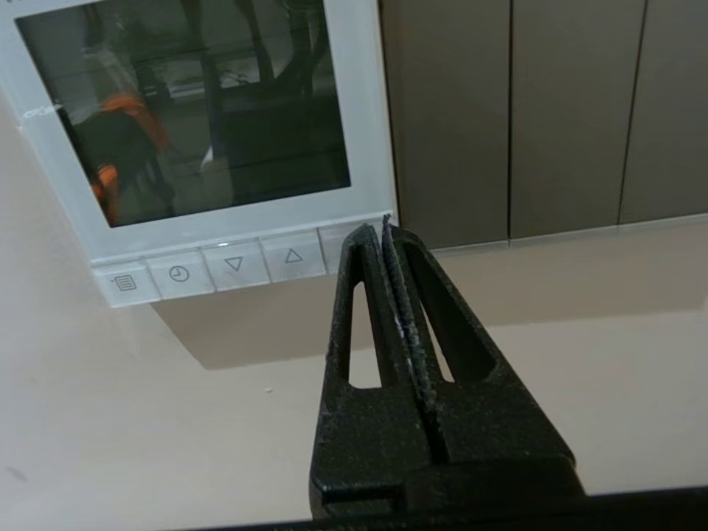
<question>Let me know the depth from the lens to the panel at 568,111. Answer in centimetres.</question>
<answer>11.3</answer>
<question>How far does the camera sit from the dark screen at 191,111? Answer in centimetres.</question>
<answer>10.4</answer>
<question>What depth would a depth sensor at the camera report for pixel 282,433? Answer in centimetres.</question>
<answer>18.4</answer>
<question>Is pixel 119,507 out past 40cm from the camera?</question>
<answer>No.</answer>
